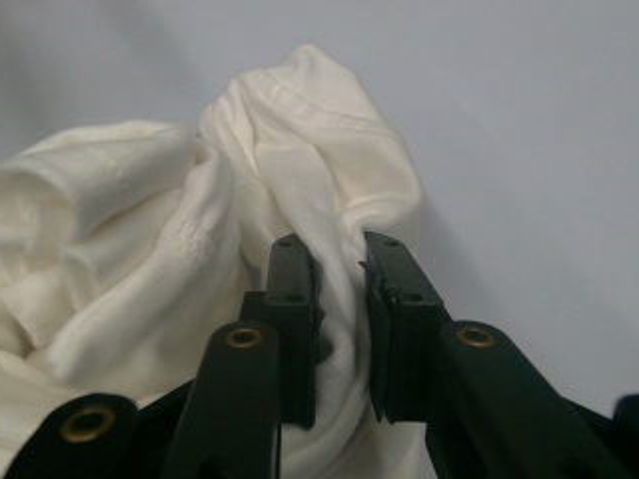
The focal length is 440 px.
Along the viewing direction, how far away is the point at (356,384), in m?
Approx. 0.087 m.
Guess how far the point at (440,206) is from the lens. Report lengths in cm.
Approx. 17.2 cm.
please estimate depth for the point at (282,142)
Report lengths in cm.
Approx. 12.4 cm.
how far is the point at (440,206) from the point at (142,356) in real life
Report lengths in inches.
Approx. 4.9 in.
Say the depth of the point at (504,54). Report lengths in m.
Approx. 0.206 m.
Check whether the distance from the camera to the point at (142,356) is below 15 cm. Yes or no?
Yes.
